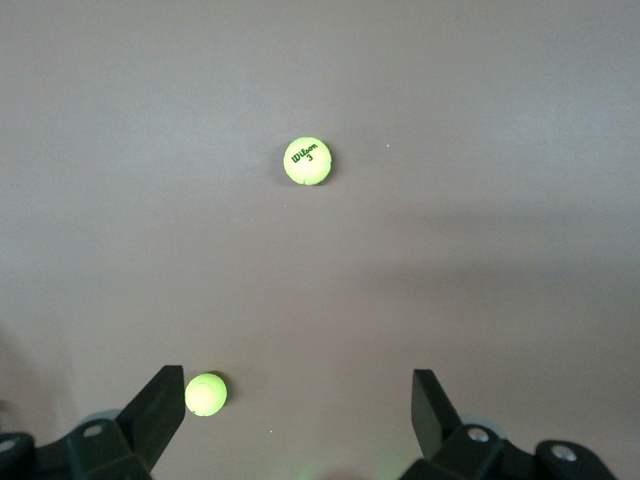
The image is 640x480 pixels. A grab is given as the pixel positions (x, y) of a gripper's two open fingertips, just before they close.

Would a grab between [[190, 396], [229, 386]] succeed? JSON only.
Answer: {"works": true}

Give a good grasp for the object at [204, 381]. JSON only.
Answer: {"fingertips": [[187, 398], [230, 385]]}

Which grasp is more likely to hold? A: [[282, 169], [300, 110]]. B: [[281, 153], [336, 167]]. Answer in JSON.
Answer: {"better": "B", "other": "slips"}

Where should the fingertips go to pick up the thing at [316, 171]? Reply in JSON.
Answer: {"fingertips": [[299, 190], [318, 132]]}

